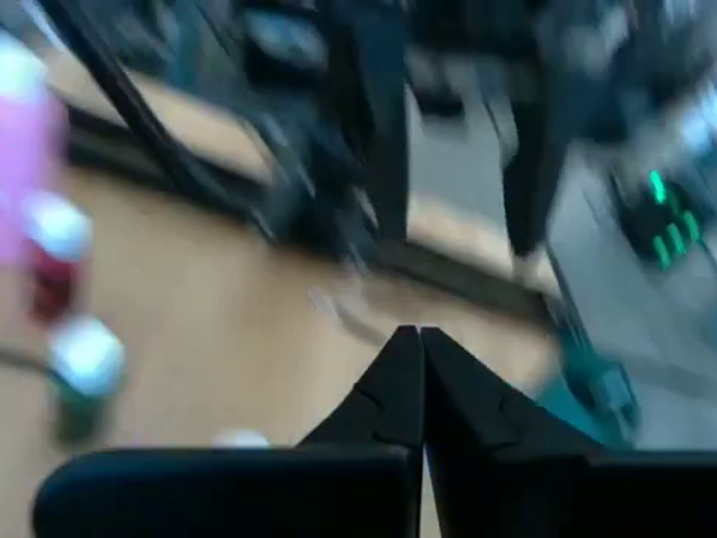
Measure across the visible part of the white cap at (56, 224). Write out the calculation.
True size ≈ 3.1 cm
Edges: (42, 247), (70, 205)
Size in pixels = √((70 − 42)² + (247 − 205)²) = 50 px
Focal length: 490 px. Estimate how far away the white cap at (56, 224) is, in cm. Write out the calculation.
Distance from the camera = focal length × true size ÷ size in pixels = 490 × 3.1 ÷ 50 = 30.4 cm
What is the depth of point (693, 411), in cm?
227.3
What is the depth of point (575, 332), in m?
0.652
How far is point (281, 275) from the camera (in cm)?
49.3
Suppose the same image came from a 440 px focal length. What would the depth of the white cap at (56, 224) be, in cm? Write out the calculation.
Distance from the camera = focal length × true size ÷ size in pixels = 440 × 3.1 ÷ 50 = 27.3 cm
